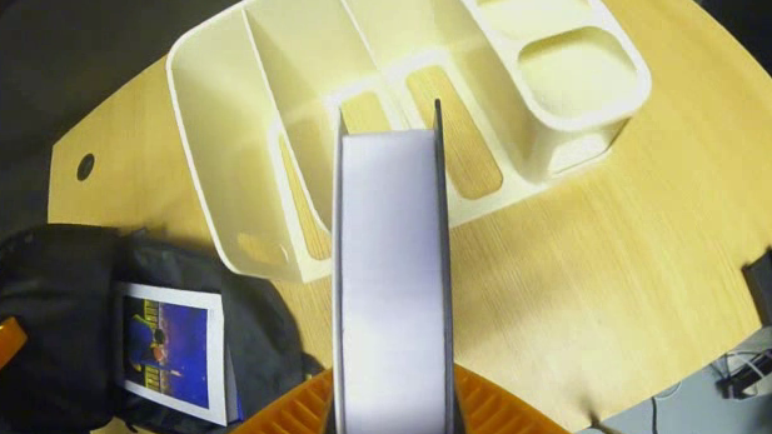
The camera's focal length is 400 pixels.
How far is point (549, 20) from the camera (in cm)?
24.4
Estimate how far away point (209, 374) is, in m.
0.356
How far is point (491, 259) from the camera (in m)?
0.352
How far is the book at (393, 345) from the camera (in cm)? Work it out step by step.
Real size ~ 3.1 cm
Edge pixels: (334, 345), (451, 345)
Apparent size = 451 - 334 = 117 px
Depth = focal length * real size / apparent size = 400 * 3.1 / 117 = 10.6 cm
